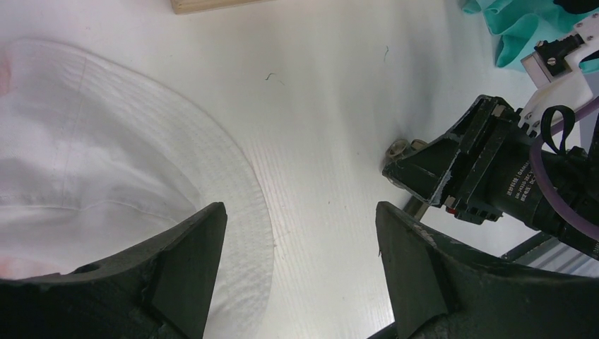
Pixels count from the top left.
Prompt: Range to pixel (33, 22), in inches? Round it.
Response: ~8 in

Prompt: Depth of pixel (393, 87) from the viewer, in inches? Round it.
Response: ~13 in

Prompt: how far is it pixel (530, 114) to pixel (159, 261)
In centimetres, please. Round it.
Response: ~27 cm

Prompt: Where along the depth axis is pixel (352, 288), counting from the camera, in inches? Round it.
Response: ~13 in

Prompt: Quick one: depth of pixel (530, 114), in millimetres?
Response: ~232 mm

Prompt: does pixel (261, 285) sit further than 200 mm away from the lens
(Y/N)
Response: Y

